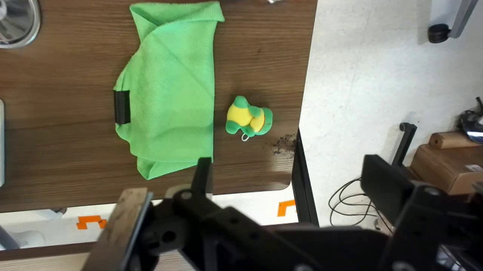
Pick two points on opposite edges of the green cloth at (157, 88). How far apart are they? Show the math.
Physical size ~ 12.5 cm
Endpoints: (115, 85), (214, 93)
Size in pixels = sqrt((214 - 115)**2 + (93 - 85)**2) = 99 px
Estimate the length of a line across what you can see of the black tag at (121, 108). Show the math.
Physical size ~ 4.7 cm
Endpoints: (121, 90), (122, 124)
Size in pixels = sqrt((122 - 121)**2 + (124 - 90)**2) = 34 px
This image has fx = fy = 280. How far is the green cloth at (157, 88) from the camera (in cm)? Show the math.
Distance from the camera = focal length * physical size / size in pixels = 280 * 12.5 / 99 = 35.4 cm
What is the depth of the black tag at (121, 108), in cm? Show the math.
Distance from the camera = focal length * physical size / size in pixels = 280 * 4.7 / 34 = 38.7 cm
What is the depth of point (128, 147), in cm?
41.0
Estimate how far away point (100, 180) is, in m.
0.436
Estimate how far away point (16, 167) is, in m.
0.406
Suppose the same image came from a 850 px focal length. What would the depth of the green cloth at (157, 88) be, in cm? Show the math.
Distance from the camera = focal length * physical size / size in pixels = 850 * 12.5 / 99 = 107.3 cm
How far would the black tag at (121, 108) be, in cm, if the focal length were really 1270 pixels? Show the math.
Distance from the camera = focal length * physical size / size in pixels = 1270 * 4.7 / 34 = 175.6 cm
